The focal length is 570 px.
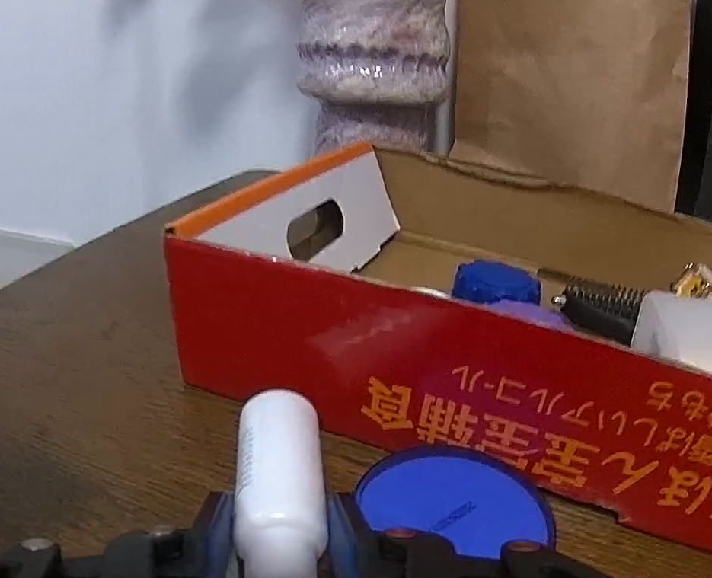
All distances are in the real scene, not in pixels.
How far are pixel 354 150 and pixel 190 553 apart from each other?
315 mm

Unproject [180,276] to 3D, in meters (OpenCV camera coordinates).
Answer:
(-0.068, -0.006, 0.214)

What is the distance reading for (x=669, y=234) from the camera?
1.113 feet

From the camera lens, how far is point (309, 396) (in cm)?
21.3

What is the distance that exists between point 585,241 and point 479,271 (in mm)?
94

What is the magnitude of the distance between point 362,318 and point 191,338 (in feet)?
0.265

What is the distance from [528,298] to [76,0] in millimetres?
701

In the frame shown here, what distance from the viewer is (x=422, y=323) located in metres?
0.180

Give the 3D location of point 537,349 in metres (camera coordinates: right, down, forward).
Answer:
(0.056, 0.017, 0.167)

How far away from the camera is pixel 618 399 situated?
6.39 inches

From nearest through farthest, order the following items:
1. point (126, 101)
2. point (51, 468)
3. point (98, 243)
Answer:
point (51, 468), point (98, 243), point (126, 101)

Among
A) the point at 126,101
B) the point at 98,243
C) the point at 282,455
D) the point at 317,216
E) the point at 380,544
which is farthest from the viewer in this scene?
the point at 126,101

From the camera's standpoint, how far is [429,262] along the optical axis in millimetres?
385

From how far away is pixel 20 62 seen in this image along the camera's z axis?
2.337 ft

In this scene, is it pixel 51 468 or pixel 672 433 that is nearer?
pixel 672 433

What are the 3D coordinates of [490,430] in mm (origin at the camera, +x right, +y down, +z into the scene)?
(47, 47, 186)

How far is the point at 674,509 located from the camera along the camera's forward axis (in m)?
0.168

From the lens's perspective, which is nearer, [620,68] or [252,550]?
[252,550]

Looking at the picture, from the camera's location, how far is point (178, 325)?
0.226 m

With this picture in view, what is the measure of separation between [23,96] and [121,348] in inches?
27.57

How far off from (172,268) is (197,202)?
0.294 m

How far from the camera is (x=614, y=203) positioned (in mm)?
350

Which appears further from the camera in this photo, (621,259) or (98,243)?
(98,243)
